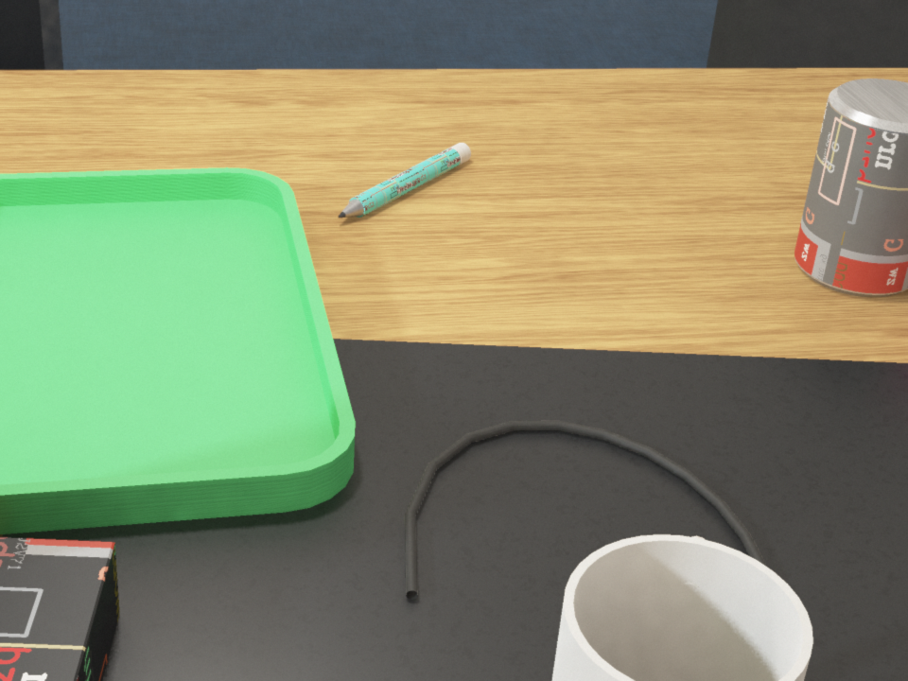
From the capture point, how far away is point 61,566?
54.8cm

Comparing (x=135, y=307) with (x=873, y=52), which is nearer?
(x=135, y=307)

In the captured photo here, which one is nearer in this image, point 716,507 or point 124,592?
point 124,592

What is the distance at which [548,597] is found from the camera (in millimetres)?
609

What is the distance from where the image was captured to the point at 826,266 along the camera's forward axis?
0.85m

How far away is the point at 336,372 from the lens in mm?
705

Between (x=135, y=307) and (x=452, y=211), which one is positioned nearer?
(x=135, y=307)

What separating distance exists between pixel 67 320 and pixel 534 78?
0.48 metres

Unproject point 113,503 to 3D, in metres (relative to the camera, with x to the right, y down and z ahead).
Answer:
(-0.146, 0.070, 0.622)

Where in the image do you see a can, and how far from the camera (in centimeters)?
(859, 193), 81.9 centimeters

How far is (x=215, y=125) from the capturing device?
3.270ft

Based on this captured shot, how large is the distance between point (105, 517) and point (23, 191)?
0.31 metres

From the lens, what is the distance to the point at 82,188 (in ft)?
2.85

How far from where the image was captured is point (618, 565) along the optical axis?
0.48 metres

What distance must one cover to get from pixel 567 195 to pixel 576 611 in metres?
0.51

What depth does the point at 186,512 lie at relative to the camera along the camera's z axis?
633mm

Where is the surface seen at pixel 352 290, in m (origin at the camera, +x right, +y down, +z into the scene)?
(-0.057, -0.028, 0.818)

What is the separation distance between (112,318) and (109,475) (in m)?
0.14
